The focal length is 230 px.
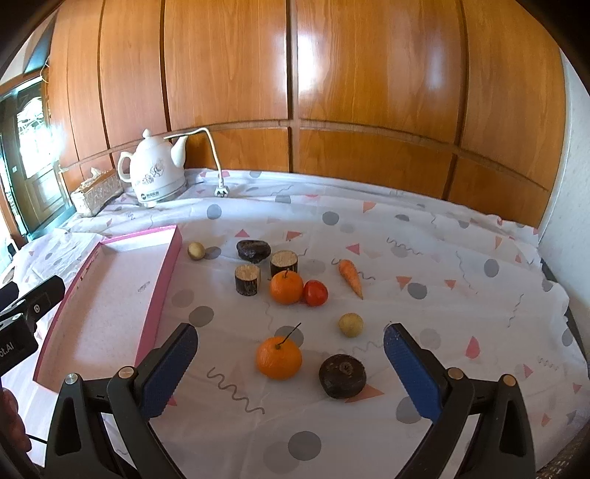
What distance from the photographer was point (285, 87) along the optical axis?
403 millimetres

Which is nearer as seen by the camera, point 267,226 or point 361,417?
point 361,417

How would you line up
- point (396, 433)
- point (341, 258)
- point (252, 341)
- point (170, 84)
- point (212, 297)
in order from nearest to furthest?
point (396, 433) < point (252, 341) < point (212, 297) < point (341, 258) < point (170, 84)

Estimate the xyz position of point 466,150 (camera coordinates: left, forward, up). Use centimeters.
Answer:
(-40.8, 36.1, 24.6)

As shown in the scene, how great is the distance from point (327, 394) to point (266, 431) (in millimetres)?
64

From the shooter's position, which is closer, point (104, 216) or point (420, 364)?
point (420, 364)

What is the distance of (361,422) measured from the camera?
5.97 inches

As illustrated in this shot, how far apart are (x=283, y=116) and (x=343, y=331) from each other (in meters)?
0.466

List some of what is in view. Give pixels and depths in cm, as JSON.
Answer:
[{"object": "small yellow fruit", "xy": [351, 324], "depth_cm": 22.0}, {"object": "carrot", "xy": [351, 277], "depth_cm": 28.5}, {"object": "small pale fruit", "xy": [195, 251], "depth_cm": 31.1}, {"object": "dark round fruit", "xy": [342, 376], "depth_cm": 17.2}, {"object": "red tomato", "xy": [315, 293], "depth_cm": 25.2}]

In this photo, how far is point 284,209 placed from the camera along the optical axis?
1.370 feet

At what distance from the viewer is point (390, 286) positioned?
28.6cm

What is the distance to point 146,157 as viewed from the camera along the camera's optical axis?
433 mm

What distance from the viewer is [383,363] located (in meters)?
0.200

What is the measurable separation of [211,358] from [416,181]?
532mm

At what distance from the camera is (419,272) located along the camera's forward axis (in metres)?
0.305

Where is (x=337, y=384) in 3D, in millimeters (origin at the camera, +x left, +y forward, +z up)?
(-40, 166, -107)

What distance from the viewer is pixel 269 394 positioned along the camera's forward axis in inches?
6.97

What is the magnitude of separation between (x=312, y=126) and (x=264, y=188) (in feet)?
0.607
